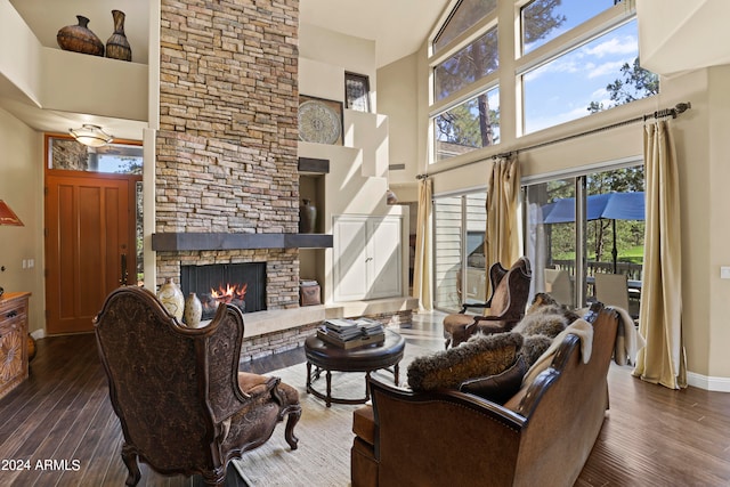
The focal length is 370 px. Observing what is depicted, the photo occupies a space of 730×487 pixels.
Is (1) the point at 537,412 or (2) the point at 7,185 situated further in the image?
(2) the point at 7,185

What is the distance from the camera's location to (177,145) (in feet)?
13.8

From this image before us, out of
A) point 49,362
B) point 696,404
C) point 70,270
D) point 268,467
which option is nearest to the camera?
point 268,467

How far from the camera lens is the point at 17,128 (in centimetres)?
457

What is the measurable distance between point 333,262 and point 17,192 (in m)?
4.10

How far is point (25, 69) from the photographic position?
3713 millimetres

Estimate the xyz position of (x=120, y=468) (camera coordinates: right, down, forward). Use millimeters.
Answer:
(-1547, 1421, 2334)

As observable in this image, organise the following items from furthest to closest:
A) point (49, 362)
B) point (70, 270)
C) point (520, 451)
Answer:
point (70, 270), point (49, 362), point (520, 451)

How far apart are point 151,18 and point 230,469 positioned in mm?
4741

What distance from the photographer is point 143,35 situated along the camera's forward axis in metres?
5.13

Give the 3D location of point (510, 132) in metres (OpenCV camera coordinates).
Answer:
(2.20, -1.68, 5.59)

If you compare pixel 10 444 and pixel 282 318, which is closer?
pixel 10 444

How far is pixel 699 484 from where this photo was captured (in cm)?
222

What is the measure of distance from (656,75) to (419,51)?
4.86 metres

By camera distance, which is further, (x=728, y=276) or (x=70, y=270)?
(x=70, y=270)

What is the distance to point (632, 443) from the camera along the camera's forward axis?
267 cm

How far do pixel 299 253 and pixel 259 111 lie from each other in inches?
85.3

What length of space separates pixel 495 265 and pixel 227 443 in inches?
147

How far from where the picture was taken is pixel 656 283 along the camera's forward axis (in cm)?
372

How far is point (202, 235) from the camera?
4250 mm

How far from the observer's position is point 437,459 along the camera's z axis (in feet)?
5.39

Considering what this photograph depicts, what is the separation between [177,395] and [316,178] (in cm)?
457

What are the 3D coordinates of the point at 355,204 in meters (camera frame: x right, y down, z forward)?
(-0.16, -0.62, 5.95)
